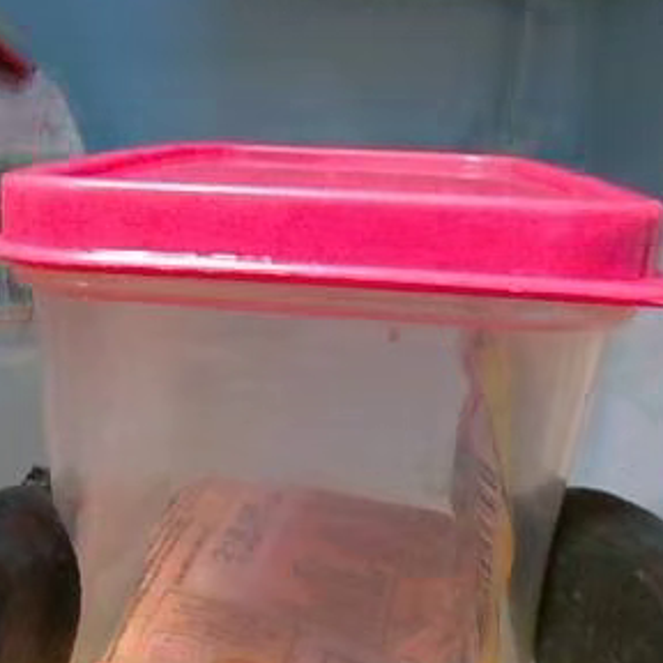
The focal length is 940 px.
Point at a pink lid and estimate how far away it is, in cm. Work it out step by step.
Pixel: (392, 222)
Edges: (3, 202), (660, 235)
Apparent span = √((660 − 3)² + (235 − 202)²) = 658 px
Actual span ≈ 5.5 cm
Depth = focal length × actual span / apparent span = 940 × 5.5 / 658 = 7.9 cm
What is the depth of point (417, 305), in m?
0.08
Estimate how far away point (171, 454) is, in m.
0.10
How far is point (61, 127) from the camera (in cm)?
25.1
